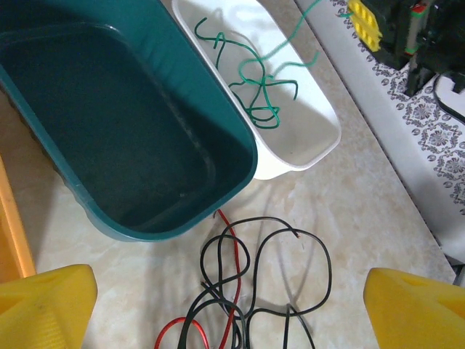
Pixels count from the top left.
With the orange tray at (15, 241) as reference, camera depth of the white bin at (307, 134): farther.
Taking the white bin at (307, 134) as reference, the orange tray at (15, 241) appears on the left side in the photo.
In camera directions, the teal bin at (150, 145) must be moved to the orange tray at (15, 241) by 3.6 cm to the left, 6.6 cm down and 13.6 cm back.
